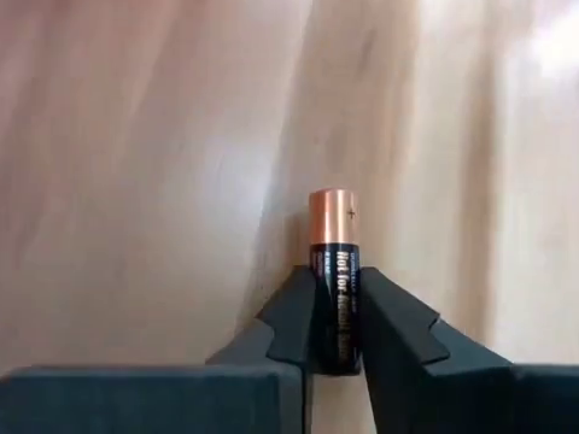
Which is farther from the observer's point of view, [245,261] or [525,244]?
[525,244]

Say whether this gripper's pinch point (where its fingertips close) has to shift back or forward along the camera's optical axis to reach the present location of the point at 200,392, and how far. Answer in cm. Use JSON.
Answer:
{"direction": "back", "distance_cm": 7.3}

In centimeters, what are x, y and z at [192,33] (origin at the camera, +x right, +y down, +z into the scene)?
(-3.0, -5.8, 12.3)

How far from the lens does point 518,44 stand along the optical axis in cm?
17.0

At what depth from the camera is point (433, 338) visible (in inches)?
2.58

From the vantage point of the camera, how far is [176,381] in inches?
1.38

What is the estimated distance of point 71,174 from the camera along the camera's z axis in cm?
10.4

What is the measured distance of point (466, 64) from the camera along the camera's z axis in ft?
0.515

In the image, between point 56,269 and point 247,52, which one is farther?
point 247,52

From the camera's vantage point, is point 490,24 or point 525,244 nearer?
point 525,244

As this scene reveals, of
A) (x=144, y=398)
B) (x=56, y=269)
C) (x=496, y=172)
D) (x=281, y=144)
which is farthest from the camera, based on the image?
(x=496, y=172)

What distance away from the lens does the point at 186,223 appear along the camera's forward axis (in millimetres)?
109

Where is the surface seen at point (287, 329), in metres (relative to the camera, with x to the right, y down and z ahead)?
(0.000, 0.020, 0.069)

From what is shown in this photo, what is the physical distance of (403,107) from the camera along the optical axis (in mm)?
142

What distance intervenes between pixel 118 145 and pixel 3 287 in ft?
0.146

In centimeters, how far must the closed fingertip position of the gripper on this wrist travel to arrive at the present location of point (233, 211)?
3.8

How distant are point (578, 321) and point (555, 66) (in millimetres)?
114

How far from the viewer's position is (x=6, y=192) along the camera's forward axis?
0.322 ft

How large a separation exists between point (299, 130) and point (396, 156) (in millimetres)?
36

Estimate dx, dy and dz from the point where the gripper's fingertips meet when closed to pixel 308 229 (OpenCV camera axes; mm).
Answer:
(-8, -16, 10)

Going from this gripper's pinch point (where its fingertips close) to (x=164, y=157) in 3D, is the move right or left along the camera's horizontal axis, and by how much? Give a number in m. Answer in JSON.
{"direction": "left", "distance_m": 0.049}

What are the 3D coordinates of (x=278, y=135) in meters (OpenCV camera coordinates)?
(-0.003, -0.026, 0.124)

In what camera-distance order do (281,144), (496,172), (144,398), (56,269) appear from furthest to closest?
(496,172)
(281,144)
(56,269)
(144,398)

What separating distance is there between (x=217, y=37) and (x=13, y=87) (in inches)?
2.31

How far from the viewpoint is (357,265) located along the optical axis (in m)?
0.099

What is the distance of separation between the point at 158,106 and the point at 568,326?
6.38 inches

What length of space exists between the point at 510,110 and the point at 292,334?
0.144 metres
